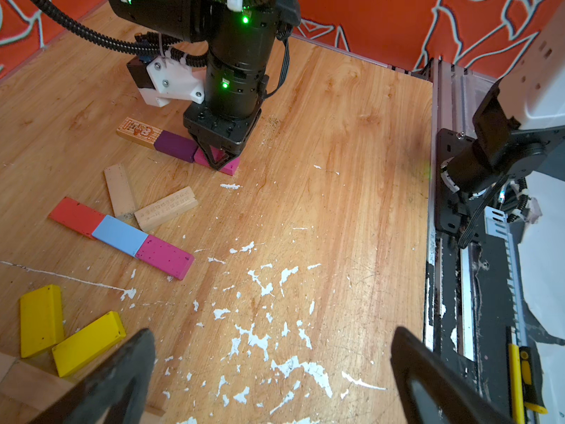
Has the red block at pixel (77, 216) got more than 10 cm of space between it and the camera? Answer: Yep
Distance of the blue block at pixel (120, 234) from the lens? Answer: Roughly 28.1 cm
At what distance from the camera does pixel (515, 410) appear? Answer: Roughly 27.9 cm
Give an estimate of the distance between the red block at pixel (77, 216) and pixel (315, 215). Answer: Roughly 30.7 cm
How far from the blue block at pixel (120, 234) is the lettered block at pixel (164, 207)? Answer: Roughly 5.8 cm
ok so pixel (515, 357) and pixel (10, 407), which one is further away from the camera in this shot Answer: Pixel (515, 357)
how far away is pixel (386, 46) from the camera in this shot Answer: Roughly 56.4 cm
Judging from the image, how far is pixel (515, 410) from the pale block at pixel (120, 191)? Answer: Roughly 52.4 cm
